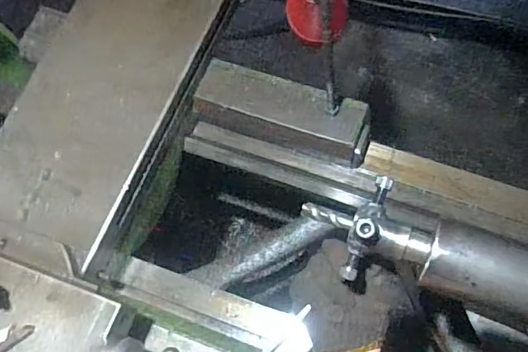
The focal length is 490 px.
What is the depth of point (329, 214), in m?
0.481
